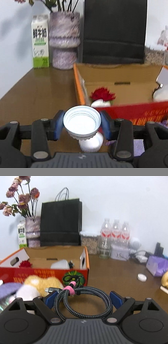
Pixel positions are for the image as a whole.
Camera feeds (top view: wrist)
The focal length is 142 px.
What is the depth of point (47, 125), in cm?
10.2
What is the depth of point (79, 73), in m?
0.442
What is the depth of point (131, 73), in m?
0.460
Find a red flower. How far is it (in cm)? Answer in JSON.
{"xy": [103, 95], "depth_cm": 34.3}
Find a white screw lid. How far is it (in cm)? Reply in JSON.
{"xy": [82, 118], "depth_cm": 13.2}
